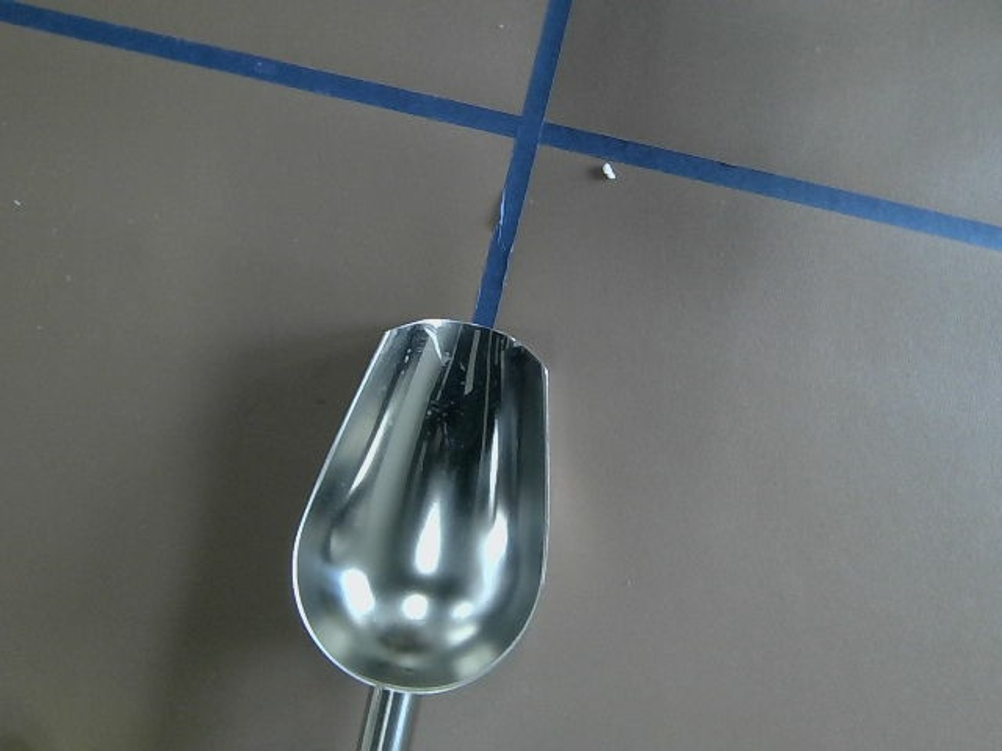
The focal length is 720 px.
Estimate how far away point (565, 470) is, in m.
0.323
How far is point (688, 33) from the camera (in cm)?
32.1
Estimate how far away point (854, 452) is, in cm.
32.2
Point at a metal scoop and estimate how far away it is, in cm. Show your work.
Pixel: (418, 559)
Endpoints: (420, 323), (420, 692)
Span in pixels = 692 - 323 = 369 px
Physical span ≈ 14.7 cm
Depth = focal length × physical span / span in pixels = 720 × 14.7 / 369 = 28.7 cm
